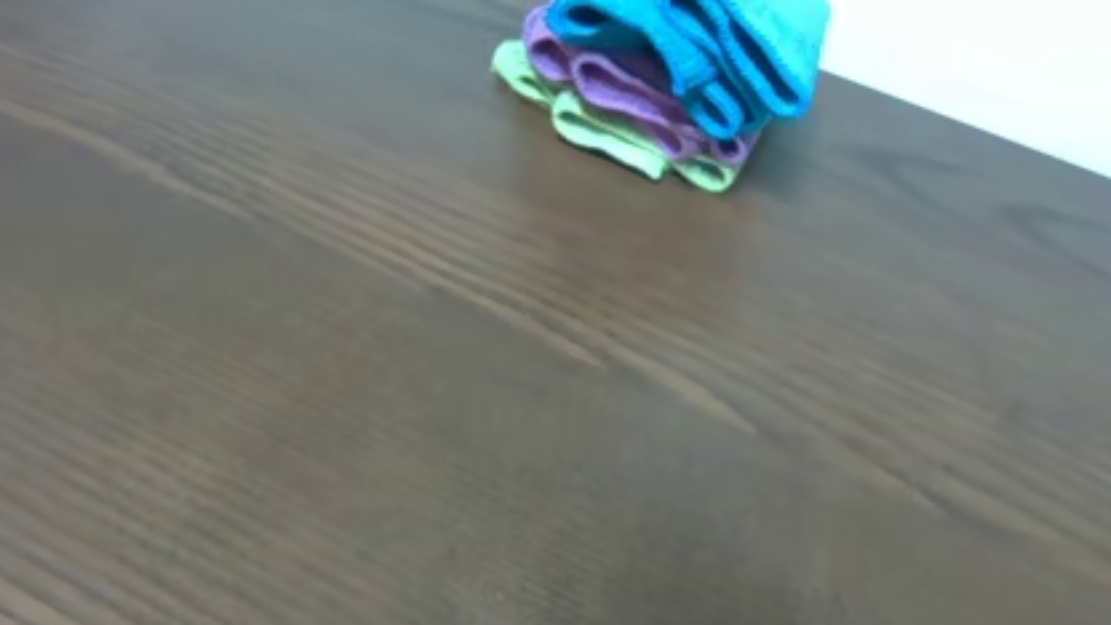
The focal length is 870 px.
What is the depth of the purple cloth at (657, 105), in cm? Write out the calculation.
Real span ≈ 12.5 cm
Endpoints: (524, 21), (743, 159)
Span in pixels = sqrt((743 - 524)^2 + (159 - 21)^2) = 259 px
Depth = focal length * real span / span in pixels = 870 * 12.5 / 259 = 42.0 cm
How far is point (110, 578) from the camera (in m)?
0.235
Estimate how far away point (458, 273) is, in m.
0.352
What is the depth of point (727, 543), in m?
0.285
